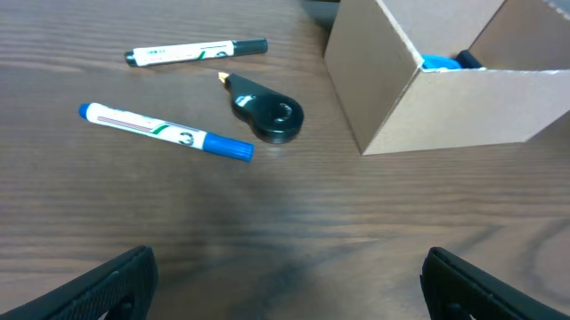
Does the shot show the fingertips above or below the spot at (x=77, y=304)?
above

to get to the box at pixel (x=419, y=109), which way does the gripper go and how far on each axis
right 0.099 m / up 0.012 m / forward 0.139 m

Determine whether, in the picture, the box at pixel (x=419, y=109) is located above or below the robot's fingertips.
above

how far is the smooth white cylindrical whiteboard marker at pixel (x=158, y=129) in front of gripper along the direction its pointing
approx. 0.142 m

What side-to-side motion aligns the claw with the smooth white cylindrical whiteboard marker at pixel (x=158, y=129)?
left 0.099 m

